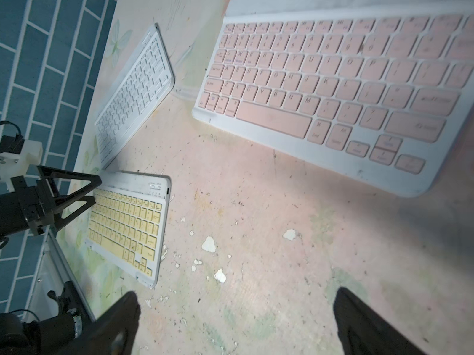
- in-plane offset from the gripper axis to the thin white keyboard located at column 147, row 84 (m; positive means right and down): [-0.156, -0.077]
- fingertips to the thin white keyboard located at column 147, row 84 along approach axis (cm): 33.3
